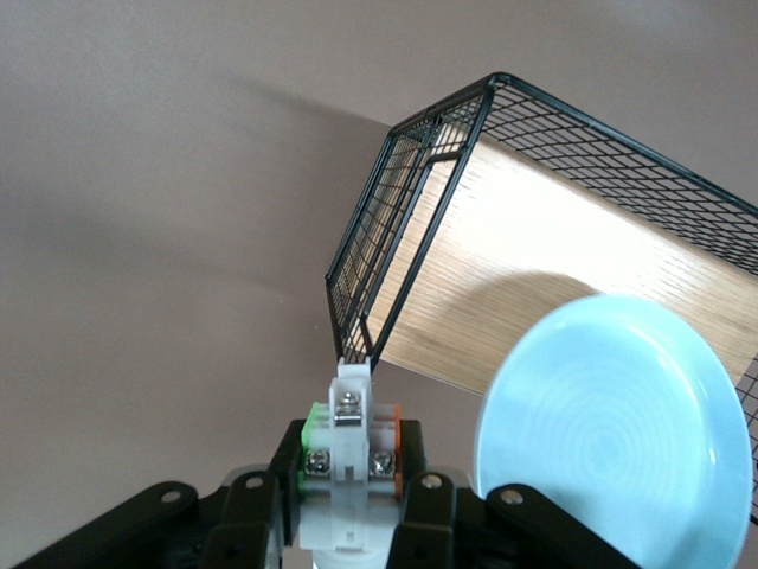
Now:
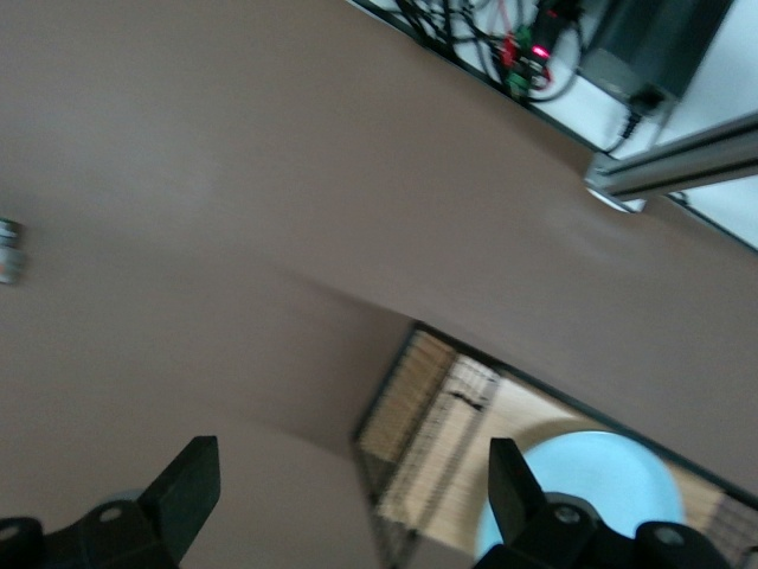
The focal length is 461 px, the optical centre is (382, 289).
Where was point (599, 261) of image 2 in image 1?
[634, 29]
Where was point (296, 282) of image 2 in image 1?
[229, 80]
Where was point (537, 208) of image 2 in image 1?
out of view
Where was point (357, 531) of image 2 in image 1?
hidden
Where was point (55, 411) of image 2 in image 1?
out of view
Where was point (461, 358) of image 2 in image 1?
[444, 119]
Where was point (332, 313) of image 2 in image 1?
[281, 120]
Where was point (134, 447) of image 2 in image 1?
[62, 304]
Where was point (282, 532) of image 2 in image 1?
[254, 391]
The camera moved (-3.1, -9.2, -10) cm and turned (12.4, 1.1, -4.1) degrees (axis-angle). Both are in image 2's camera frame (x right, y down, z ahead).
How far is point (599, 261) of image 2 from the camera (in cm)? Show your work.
Match in image 1: (634, 29)
Lens distortion: small
Without the rotation = (634, 29) rotated by (-12.4, -1.1, 4.1) degrees = (615, 166)
Parallax in y = 166 − 261 = -95 px
Pixels from centre = 166 − 289 = -123 px
Depth = (focal length × move down − pixels from centre × move ahead) / parallax = (461 × (-9.2) − (-123) × (-10)) / (-95) = (-4241.2 − 1230) / (-95) = -5471.2 / (-95) = 57.6 cm
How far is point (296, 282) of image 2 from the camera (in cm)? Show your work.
Match in image 1: (229, 80)
Lens distortion: small
Without the rotation = (229, 80) rotated by (-12.4, -1.1, 4.1) degrees = (241, 180)
Parallax in y = 180 − 282 = -102 px
Pixels from centre = 180 − 289 = -109 px
Depth = (focal length × move down − pixels from centre × move ahead) / parallax = (461 × (-9.2) − (-109) × (-10)) / (-102) = (-4241.2 − 1090) / (-102) = -5331.2 / (-102) = 52.3 cm
